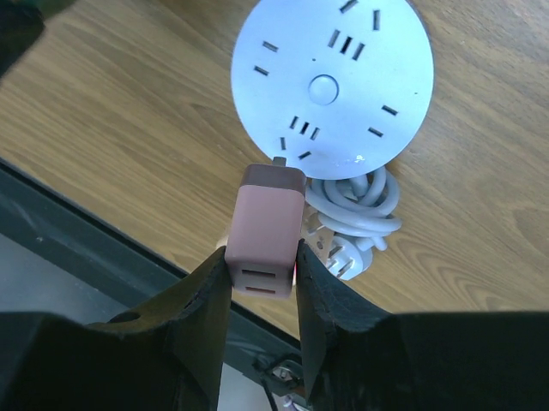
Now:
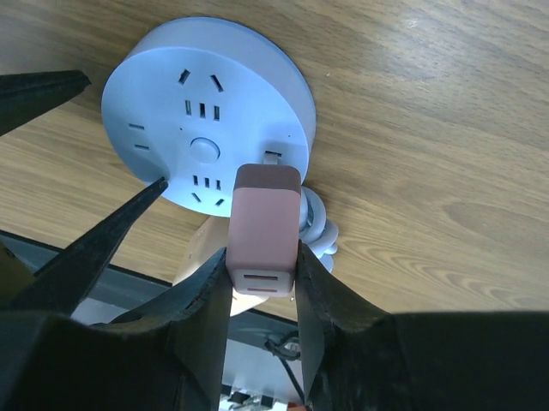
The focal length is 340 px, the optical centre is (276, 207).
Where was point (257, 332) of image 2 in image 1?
[248, 349]
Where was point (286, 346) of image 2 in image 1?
[275, 372]
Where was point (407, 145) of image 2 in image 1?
[505, 133]
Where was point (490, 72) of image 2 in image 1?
out of view
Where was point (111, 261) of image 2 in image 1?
[125, 230]
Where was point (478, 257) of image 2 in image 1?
[527, 279]
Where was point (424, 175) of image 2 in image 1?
[509, 170]
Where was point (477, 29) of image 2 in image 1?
out of view
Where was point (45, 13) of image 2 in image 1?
out of view
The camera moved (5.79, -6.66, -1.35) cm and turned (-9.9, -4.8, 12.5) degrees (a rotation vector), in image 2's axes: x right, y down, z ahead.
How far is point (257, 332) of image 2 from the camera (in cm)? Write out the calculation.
In image 1: (248, 349)
Lens distortion: small
Corrected for the turn = (248, 349) rotated by (9.9, 4.8, -12.5) degrees = (301, 284)
Parallax in y = 284 - 332 = -48 px
Pixels from centre = 284 - 207 = 77 px
Depth = (focal length × move down - pixels from centre × move ahead) / parallax = (340 × (-6.66) - 77 × (-1.35)) / (-48) = (-2264.4 - (-103.95)) / (-48) = -2160.45 / (-48) = 45.0 cm
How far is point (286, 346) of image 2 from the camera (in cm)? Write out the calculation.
In image 1: (275, 372)
Lens distortion: small
Corrected for the turn = (275, 372) rotated by (9.9, 4.8, -12.5) degrees = (330, 299)
Parallax in y = 299 - 346 = -47 px
Pixels from centre = 299 - 207 = 92 px
Depth = (focal length × move down - pixels from centre × move ahead) / parallax = (340 × (-6.66) - 92 × (-1.35)) / (-47) = (-2264.4 - (-124.2)) / (-47) = -2140.2 / (-47) = 45.5 cm
